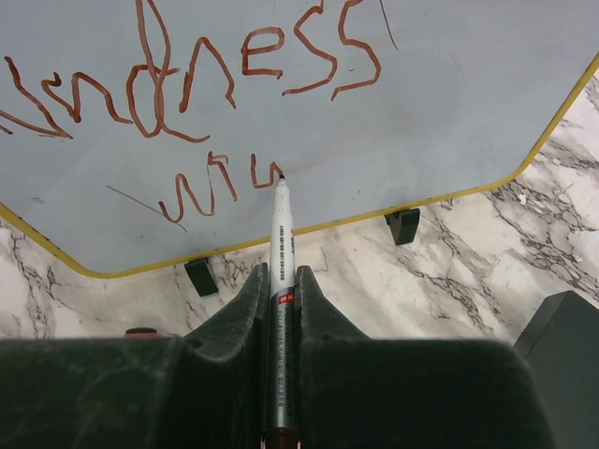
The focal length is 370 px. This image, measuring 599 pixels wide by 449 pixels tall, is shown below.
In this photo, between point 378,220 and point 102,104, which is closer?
point 102,104

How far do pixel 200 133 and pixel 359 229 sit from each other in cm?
14.5

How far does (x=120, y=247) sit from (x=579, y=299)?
0.28m

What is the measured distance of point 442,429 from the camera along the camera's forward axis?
0.03m

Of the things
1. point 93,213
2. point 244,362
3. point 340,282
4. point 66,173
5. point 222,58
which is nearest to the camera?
point 244,362

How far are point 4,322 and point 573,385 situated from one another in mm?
355

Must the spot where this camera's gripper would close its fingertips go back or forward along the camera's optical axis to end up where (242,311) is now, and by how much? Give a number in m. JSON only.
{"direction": "back", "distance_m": 0.051}

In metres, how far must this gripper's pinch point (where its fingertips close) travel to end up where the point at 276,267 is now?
0.01

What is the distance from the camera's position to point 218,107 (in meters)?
0.15

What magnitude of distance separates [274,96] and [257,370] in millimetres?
110

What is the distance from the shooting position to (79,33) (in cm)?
11.3

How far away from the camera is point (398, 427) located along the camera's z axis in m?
0.03

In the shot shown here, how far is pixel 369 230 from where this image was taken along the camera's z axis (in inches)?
10.44

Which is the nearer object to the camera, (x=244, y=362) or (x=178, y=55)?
(x=244, y=362)

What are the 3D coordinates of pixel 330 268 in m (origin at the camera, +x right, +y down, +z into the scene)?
(0.020, 0.029, 0.255)

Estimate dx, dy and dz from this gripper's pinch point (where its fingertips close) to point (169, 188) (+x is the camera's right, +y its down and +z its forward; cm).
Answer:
(-5.9, -3.8, 3.0)

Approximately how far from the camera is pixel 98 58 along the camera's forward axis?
0.12m

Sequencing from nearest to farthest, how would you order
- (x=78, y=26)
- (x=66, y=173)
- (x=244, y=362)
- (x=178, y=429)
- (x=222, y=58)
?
(x=178, y=429) < (x=244, y=362) < (x=78, y=26) < (x=222, y=58) < (x=66, y=173)

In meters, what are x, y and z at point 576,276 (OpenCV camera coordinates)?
(0.191, 0.034, 0.252)

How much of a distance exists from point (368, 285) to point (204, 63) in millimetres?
175

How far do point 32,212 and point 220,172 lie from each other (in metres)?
0.10

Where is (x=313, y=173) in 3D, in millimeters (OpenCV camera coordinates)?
(6, -29, 197)

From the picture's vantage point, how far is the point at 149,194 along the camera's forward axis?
0.590 feet

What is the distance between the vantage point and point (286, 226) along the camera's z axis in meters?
0.16

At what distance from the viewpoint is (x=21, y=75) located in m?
0.12

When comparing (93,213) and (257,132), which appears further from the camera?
(93,213)

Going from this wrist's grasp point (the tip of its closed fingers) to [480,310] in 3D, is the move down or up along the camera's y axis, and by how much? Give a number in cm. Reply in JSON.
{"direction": "down", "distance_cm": 3.6}
